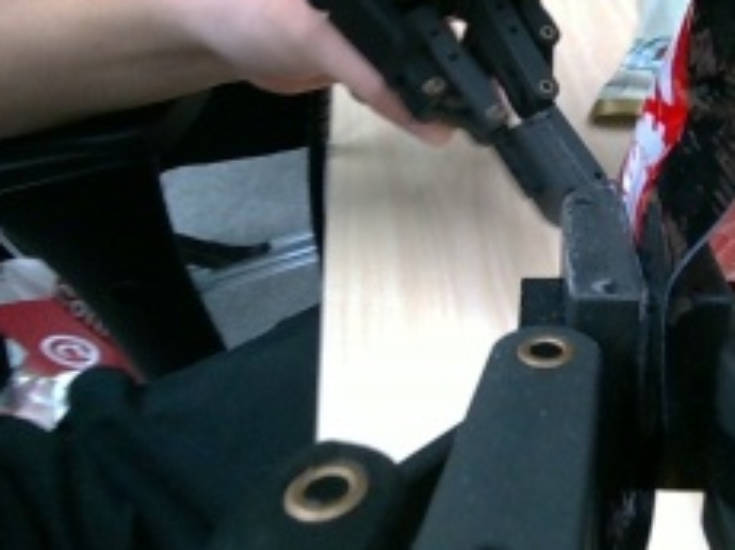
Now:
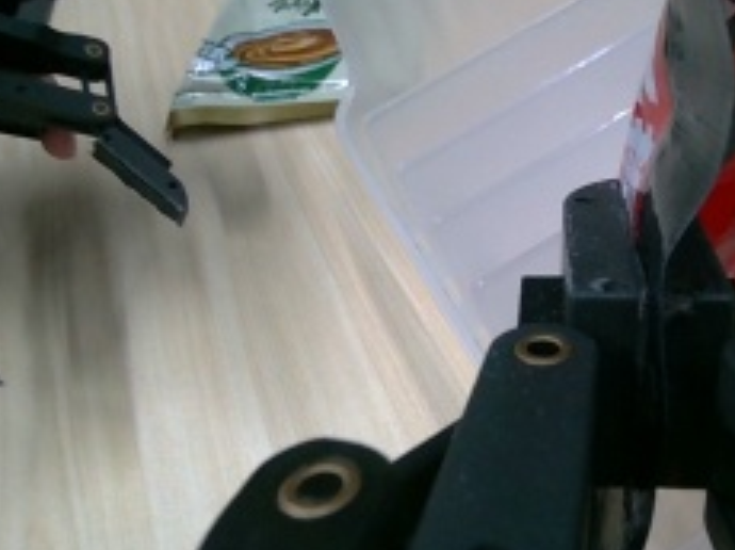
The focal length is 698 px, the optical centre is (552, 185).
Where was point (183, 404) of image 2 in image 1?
hidden
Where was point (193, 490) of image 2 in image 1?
hidden
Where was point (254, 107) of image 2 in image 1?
hidden
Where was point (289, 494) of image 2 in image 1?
on the gripper
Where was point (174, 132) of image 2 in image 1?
[596, 119]
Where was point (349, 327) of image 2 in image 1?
out of view
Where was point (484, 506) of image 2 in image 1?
on the gripper
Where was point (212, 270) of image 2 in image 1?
hidden
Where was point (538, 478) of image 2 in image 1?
on the gripper
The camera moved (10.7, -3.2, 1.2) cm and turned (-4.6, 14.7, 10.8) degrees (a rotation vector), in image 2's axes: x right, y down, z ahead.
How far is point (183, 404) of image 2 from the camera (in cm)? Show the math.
Match in image 1: hidden, so can't triangulate
Depth by eye ≈ 24.3 cm
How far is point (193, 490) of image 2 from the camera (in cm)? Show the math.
Match in image 1: hidden, so can't triangulate
Depth by eye ≈ 22.3 cm
